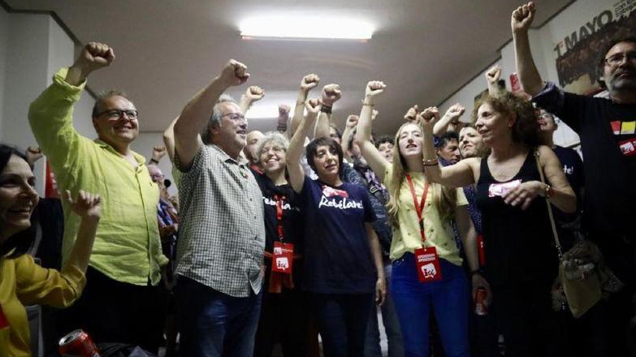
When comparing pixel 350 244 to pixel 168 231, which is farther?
pixel 168 231

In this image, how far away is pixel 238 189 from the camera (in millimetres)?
1768

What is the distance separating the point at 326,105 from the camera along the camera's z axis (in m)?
2.49

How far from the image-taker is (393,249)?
7.10ft

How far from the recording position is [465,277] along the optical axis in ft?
6.57

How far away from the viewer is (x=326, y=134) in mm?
2582

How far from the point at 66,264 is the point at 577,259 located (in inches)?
73.6

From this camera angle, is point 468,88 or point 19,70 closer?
point 19,70

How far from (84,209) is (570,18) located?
4554 millimetres

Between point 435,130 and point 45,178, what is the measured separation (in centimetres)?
347

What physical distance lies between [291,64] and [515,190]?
12.5 ft

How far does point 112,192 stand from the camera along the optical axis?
67.1 inches

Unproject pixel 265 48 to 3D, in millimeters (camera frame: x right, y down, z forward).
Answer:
(-577, -1435, 4545)

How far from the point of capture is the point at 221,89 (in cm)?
152

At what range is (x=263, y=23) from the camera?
4.06 metres

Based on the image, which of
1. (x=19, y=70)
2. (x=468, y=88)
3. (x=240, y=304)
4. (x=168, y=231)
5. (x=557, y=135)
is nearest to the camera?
(x=240, y=304)

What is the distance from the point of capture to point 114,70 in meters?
4.84

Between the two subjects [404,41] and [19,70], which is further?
[404,41]

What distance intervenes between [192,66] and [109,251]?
3633 mm

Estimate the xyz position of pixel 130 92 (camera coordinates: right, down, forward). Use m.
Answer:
(-2.42, -1.12, 5.37)

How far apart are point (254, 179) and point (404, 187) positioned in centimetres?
82

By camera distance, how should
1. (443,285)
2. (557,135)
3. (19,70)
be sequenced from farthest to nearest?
(557,135) → (19,70) → (443,285)

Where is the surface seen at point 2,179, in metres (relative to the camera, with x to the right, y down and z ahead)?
(-0.91, 0.00, 1.22)
